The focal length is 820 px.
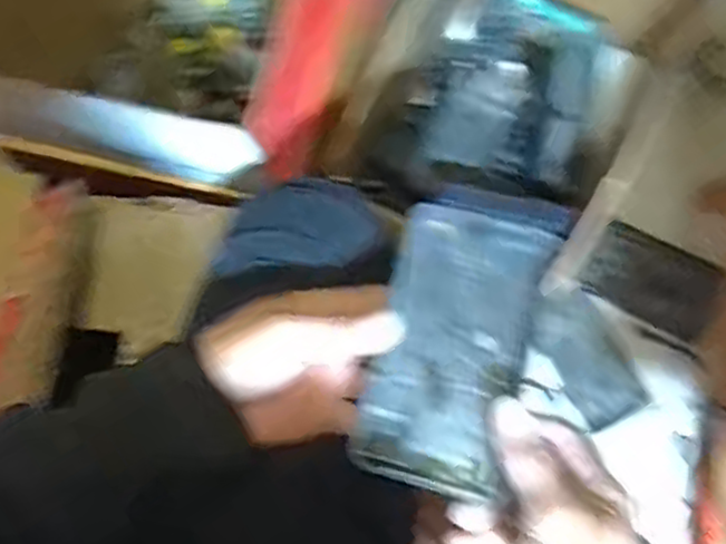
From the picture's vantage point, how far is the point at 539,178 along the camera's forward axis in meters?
0.94

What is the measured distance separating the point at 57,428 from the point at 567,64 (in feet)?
2.36

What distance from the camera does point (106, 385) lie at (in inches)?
17.35

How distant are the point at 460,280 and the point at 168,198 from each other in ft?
1.02

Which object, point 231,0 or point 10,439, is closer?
point 10,439

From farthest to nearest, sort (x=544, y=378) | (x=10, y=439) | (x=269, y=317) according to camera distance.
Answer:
(x=544, y=378), (x=269, y=317), (x=10, y=439)

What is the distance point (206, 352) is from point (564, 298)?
606mm

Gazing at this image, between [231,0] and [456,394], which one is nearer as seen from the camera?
[456,394]

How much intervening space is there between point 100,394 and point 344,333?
133 millimetres

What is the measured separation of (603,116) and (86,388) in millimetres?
714

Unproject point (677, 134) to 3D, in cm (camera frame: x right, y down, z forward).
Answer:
(42.1, -18.4, 110.8)

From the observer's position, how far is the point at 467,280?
1.571 ft

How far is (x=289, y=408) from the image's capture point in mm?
470

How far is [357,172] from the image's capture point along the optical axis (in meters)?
0.95

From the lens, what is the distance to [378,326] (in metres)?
0.45

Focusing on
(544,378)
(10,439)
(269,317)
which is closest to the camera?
(10,439)

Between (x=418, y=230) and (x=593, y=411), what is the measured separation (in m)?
0.55

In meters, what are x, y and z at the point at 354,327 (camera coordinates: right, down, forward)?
(-0.005, 0.030, 0.452)

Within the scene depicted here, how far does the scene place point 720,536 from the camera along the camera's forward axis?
83.0 centimetres

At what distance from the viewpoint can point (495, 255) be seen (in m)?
0.48

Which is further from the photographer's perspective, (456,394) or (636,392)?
(636,392)

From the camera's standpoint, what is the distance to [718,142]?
108.8 centimetres

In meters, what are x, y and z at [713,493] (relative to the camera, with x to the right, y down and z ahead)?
(0.360, 0.227, 0.850)
